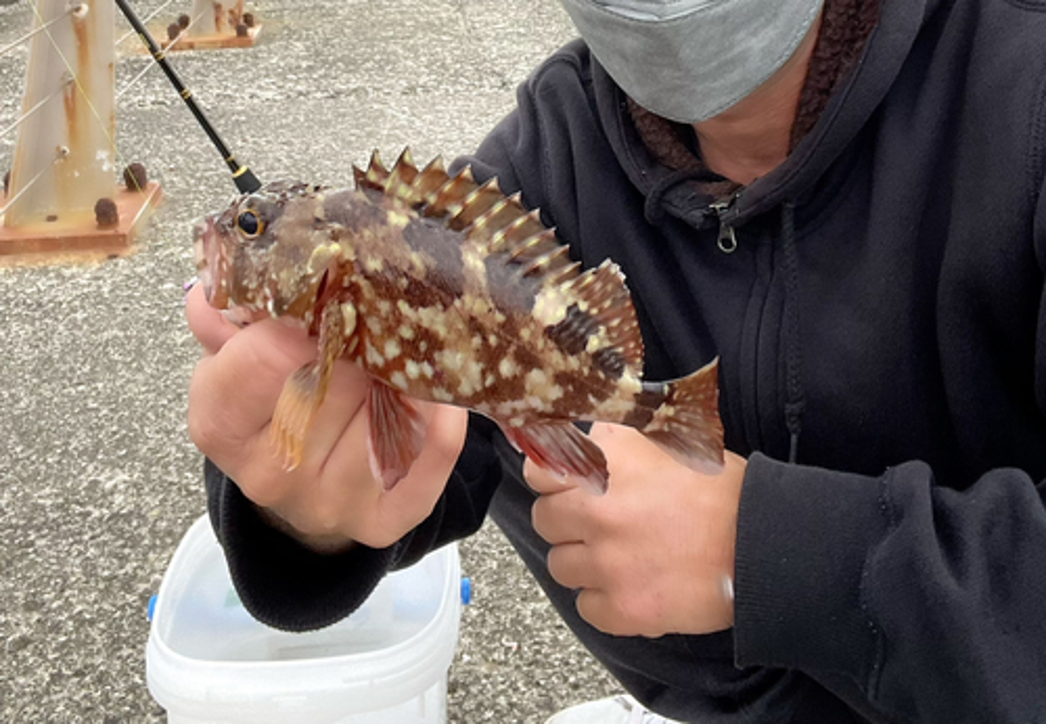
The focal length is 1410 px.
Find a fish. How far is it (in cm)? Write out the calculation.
Location: (448, 317)
Edges: (197, 220), (720, 425)
Apparent size = sqrt((720 - 197)^2 + (425 - 220)^2) = 562 px
True size ≈ 22.5 cm
Distance = focal length * true size / apparent size = 1410 * 22.5 / 562 = 56.5 cm
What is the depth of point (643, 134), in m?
0.689
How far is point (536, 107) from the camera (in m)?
0.733
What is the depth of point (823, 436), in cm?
66.4
